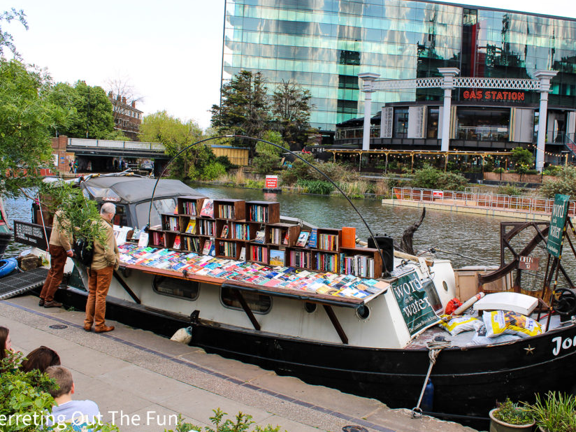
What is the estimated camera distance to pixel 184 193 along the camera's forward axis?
534 inches

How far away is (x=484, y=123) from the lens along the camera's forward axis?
5747 cm

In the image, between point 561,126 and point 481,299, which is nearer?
point 481,299

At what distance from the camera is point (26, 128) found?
241 inches

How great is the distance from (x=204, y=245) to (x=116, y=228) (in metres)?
2.85

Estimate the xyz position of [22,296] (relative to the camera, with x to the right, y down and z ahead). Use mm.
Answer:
(-6193, 1863, 11982)

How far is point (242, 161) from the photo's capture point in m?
67.5

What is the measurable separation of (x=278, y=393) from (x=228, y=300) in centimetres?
253

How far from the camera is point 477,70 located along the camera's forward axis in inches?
3040

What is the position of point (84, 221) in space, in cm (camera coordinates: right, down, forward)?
(-266, 7, 668)

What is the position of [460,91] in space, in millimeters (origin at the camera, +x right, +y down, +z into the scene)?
(19729, -14284, 56518)

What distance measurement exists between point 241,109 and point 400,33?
26965mm

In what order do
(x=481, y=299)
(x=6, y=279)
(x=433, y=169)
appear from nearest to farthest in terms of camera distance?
(x=481, y=299) < (x=6, y=279) < (x=433, y=169)

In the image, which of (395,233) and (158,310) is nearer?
(158,310)

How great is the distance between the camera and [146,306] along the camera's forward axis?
10595 millimetres

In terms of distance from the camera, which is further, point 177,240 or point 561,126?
point 561,126

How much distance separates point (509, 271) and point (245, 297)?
16.5 feet

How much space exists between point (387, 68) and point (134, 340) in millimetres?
71165

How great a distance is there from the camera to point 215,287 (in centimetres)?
951

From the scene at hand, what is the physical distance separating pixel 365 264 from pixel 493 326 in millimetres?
2171

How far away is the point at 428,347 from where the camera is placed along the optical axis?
7.24 m

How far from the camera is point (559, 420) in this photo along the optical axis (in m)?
5.65

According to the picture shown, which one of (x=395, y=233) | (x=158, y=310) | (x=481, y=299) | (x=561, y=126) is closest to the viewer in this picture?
(x=481, y=299)
